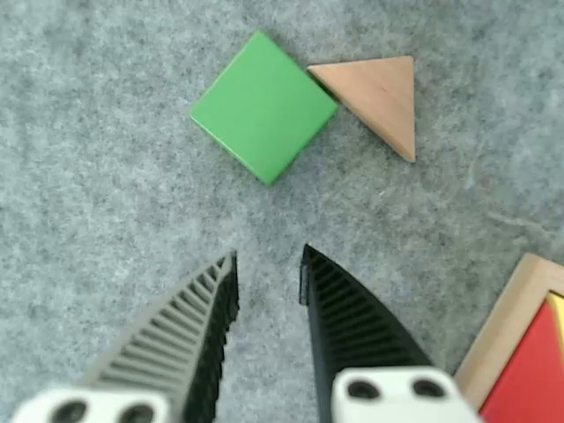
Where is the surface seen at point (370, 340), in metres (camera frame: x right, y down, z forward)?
(0.020, 0.028, 0.089)

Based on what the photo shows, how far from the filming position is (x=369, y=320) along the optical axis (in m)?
0.095

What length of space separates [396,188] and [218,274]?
7.3cm

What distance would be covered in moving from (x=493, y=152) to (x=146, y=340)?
5.19 inches

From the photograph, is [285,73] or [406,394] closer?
[406,394]

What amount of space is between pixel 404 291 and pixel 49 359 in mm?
136

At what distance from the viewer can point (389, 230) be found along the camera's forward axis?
148 mm

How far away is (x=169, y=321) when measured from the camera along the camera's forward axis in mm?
91

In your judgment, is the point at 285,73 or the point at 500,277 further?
the point at 500,277

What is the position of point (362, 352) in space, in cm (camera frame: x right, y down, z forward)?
(1.8, 3.0, 8.5)

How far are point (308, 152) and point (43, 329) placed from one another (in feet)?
0.382

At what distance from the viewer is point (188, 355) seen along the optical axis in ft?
0.266

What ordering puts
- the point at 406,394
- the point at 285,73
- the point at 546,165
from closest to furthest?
the point at 406,394 → the point at 285,73 → the point at 546,165

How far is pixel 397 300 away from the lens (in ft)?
0.505

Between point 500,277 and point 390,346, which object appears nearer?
point 390,346

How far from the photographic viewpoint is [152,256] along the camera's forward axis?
144mm

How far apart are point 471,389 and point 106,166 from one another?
6.25 inches

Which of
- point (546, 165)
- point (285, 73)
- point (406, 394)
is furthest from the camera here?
point (546, 165)

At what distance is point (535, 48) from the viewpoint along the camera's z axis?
14.0 cm

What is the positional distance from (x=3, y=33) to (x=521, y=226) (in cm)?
19.2

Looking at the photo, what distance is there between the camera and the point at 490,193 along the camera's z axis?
149 mm

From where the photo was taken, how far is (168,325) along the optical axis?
0.293 feet

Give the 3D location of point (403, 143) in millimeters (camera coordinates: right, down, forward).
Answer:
(41, -24, 134)
